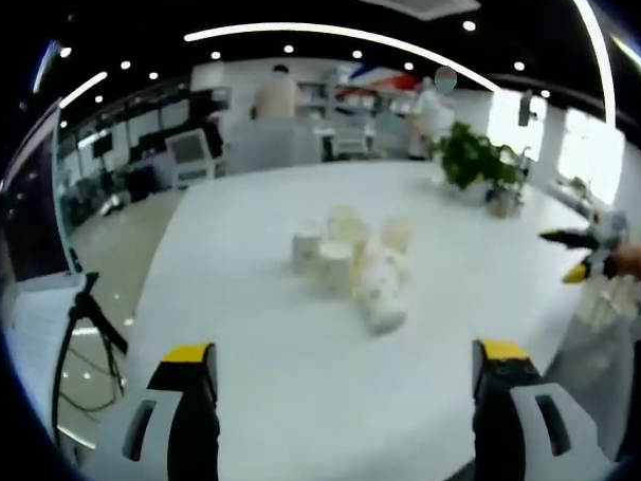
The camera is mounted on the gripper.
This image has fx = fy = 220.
Input: How far into the scene is the spot at pixel (408, 214), counting from the camera?
[A] 64.3 cm
[B] 14.8 cm
[C] 30.9 cm
Output: A
Input: How far into the scene is the spot at pixel (176, 96), counting from the camera?
[A] 198.1 cm
[B] 348.0 cm
Output: B
Input: How far into the scene is the spot at pixel (186, 164), counting from the camera?
[A] 43.4 cm
[B] 68.7 cm
[C] 108.7 cm
[D] 171.9 cm
Output: D
Input: How far into the scene is the spot at pixel (459, 74), counting from the camera?
[A] 152.2 cm
[B] 407.4 cm
[C] 249.0 cm
Output: B
Input: How far into the scene is the spot at pixel (380, 401), counting from the camera?
[A] 14.4 cm
[B] 6.4 cm
[C] 9.6 cm
[D] 21.6 cm
Output: D
Input: How far into the scene is the spot at pixel (285, 324), counting from the camera?
[A] 15.3 cm
[B] 32.5 cm
[C] 7.2 cm
Output: B
